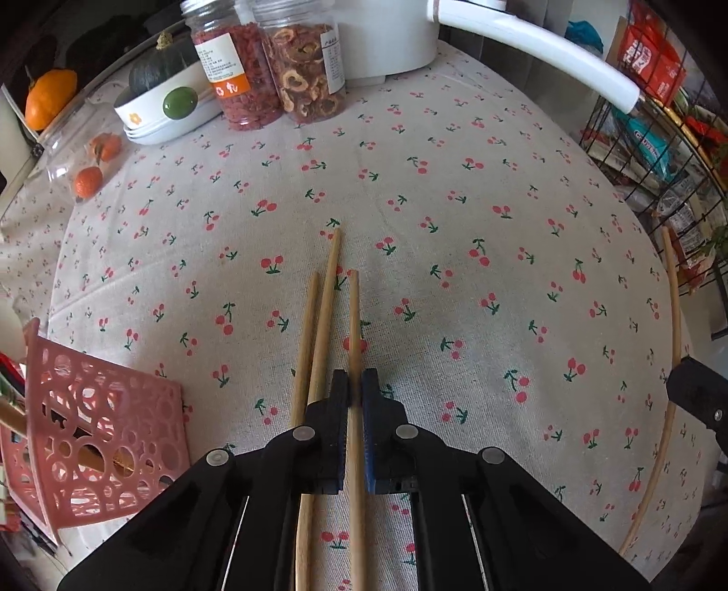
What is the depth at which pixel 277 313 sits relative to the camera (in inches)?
5.74

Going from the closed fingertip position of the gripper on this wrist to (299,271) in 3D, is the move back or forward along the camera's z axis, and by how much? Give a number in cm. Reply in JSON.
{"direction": "forward", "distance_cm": 2.3}

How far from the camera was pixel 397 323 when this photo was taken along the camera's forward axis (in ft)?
0.458

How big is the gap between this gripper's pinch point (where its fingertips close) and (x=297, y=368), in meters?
0.029

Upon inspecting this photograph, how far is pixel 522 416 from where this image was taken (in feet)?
0.383

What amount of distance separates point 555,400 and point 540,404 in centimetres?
1.1

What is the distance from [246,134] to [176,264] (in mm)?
136

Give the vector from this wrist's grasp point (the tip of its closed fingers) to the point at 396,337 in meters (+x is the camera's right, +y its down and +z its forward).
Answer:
(0.020, -0.020, 0.006)

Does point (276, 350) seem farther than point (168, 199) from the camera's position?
No

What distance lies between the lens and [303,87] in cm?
16.7

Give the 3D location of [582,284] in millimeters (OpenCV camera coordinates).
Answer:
(147, -15, 137)

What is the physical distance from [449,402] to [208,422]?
126 millimetres

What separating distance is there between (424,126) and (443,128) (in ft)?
0.052

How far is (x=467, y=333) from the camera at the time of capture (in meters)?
0.135

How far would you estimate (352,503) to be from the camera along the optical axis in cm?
10.9

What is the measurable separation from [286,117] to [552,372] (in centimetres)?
28.5

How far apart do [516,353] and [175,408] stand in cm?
18.7

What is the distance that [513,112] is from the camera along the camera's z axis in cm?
19.9

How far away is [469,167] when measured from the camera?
173mm

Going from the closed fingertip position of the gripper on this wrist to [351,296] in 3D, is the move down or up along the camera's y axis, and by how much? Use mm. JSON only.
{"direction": "up", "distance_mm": 40}

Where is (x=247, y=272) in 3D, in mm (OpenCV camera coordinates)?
(-64, -21, 155)

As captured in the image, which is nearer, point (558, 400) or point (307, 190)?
point (558, 400)

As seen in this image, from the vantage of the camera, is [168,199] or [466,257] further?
[168,199]

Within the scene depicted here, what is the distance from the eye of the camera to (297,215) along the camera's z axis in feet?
0.545

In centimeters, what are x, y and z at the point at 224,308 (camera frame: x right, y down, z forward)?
(-7.6, 0.1, 14.9)
